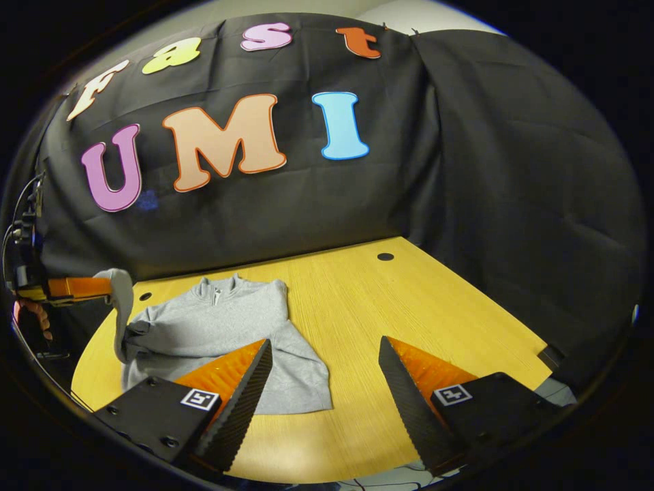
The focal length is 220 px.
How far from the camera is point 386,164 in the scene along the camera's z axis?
2.432 feet

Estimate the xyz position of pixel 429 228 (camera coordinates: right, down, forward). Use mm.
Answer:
(441, -83, 864)

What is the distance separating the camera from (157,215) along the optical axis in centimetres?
56.5

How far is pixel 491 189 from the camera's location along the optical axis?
60.4cm

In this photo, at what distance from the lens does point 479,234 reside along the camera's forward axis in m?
0.700

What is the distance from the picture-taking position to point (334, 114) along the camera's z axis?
63.6 cm

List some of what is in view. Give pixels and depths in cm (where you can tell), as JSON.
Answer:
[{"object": "sweatshirt", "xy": [214, 327], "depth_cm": 38.2}, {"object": "sleeve", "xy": [122, 307]}, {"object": "zip collar", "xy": [221, 286], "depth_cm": 57.2}]

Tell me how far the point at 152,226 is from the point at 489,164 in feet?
3.997

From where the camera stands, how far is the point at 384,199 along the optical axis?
78.1 cm

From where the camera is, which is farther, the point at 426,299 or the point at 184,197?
the point at 184,197

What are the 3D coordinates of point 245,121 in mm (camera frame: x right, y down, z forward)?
(-258, -455, 562)

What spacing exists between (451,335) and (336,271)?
1.250ft

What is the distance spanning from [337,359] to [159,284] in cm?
69.7

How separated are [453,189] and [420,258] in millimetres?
398

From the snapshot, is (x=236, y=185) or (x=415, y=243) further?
(x=415, y=243)

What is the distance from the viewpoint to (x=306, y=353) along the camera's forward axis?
32.9cm

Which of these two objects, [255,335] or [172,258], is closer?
[255,335]

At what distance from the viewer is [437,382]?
0.255 feet
